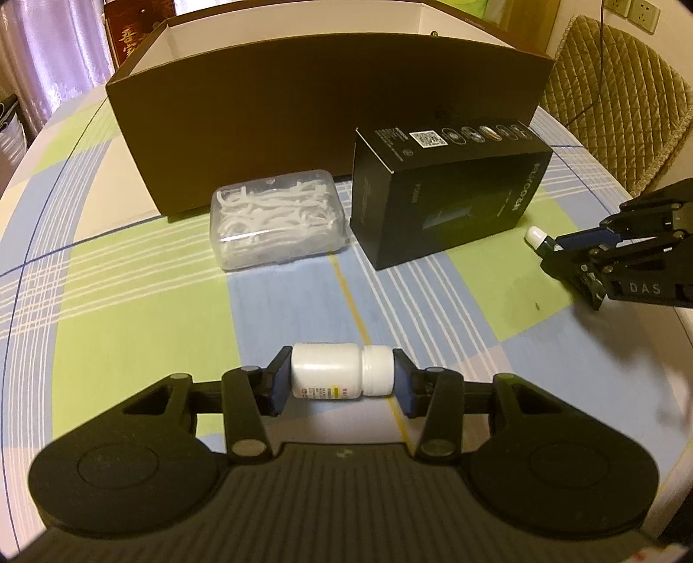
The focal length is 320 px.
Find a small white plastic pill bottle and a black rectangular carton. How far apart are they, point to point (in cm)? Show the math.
Small white plastic pill bottle: pixel (323, 370), depth ≈ 13.7 cm
Black rectangular carton: pixel (436, 188), depth ≈ 16.0 cm
Offset across the image ≈ 10.4 cm
Depth offset = 16.0 − 13.7 = 2.3 cm
Straight-line distance = √(offset across the image² + depth offset²) = √(10.4² + 2.3²) = 10.7 cm
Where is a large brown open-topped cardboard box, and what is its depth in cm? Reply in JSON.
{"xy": [234, 92], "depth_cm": 16.1}
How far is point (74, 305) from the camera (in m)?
0.178
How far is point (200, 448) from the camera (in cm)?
5.6
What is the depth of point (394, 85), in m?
0.187
